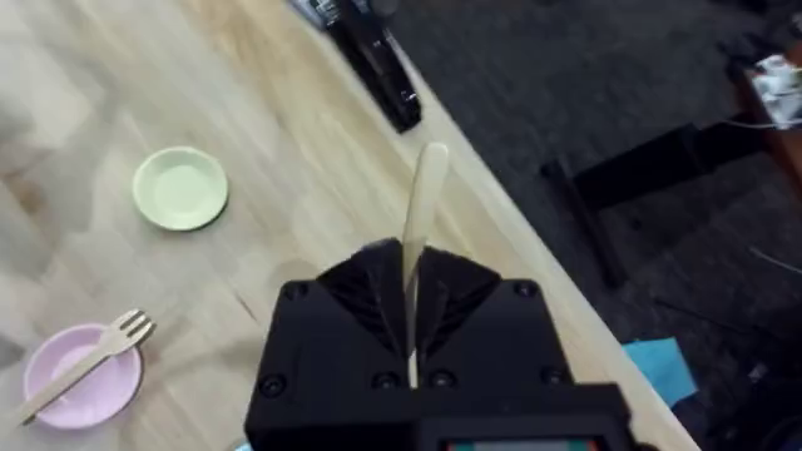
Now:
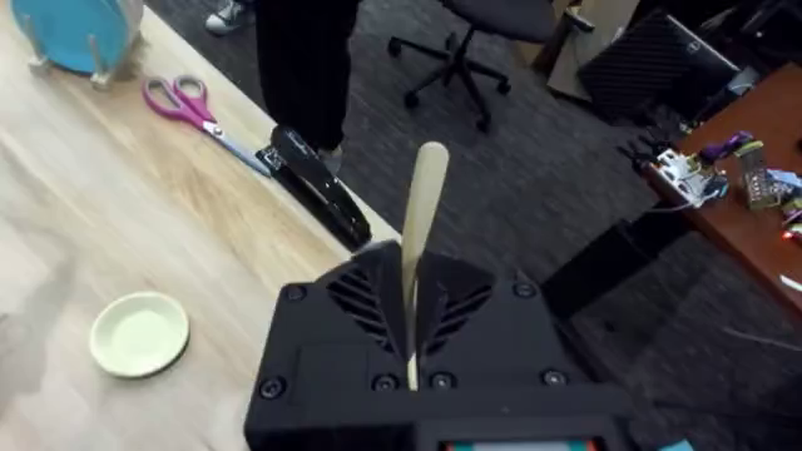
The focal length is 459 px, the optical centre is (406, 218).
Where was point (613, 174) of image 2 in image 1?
[695, 63]
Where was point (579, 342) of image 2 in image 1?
[601, 234]
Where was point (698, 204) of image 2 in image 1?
[783, 127]
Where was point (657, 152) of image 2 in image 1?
[761, 55]
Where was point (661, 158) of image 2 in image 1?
[760, 64]
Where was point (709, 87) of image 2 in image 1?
out of view
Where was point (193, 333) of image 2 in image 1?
[232, 195]
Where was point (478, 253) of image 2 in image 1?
[523, 128]
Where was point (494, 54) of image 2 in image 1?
out of view
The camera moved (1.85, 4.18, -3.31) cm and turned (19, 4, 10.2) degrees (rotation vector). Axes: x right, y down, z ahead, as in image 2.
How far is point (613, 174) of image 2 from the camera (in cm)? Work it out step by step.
Same point in image 1: (695, 63)
Lens distortion: small
With the camera's turn undone = (695, 63) rotated by (-19, -4, -10.2) degrees = (619, 182)
Disparity in y = 182 - 174 = 8 px, too small to triangulate
Depth by eye: about 249.1 cm
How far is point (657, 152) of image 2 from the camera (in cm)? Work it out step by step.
Same point in image 1: (761, 55)
Lens distortion: small
With the camera's turn undone = (761, 55) rotated by (-19, -4, -10.2) degrees = (672, 167)
Disparity in x = 672 - 657 = 15 px
Pixels from centre = 672 - 406 = 266 px
Depth = (focal length * move right - pixels from centre * move ahead) / disparity = (459 * 1.85 - 266 * (-3.31)) / 15 = (849.15 - (-880.46)) / 15 = 1729.61 / 15 = 115.3 cm
